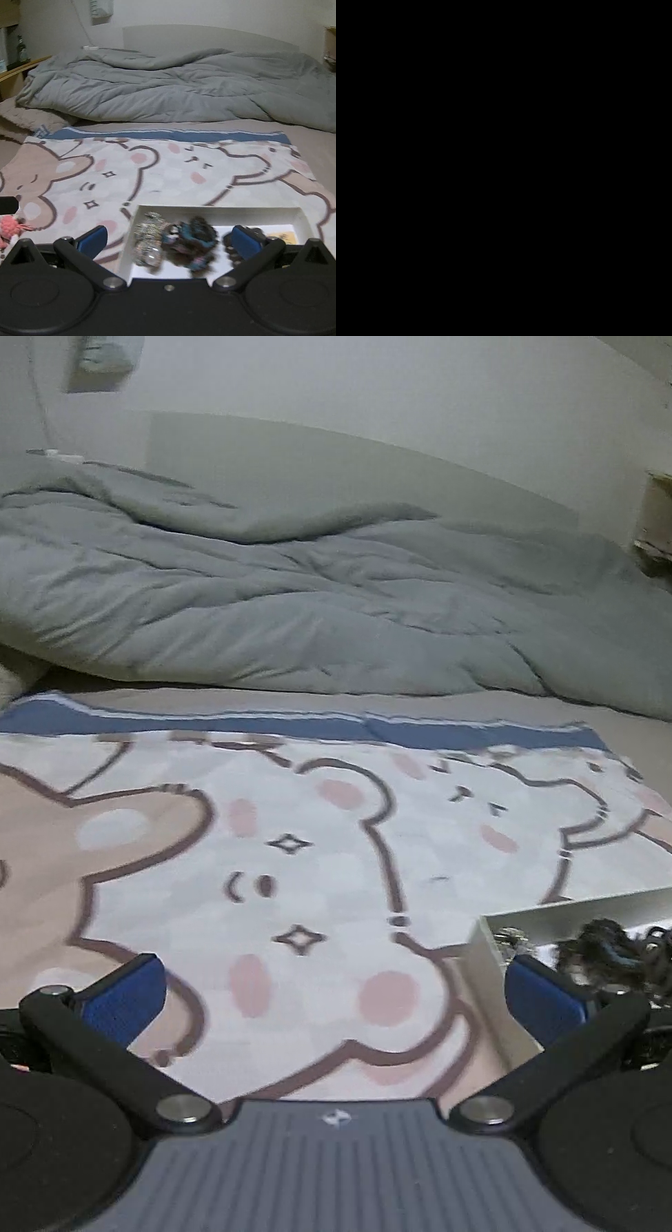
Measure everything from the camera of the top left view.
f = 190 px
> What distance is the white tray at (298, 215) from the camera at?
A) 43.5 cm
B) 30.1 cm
B)
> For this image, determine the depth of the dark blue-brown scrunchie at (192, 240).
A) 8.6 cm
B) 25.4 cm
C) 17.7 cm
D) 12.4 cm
B)
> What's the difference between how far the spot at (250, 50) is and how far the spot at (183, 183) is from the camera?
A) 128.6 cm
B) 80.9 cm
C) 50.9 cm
C)
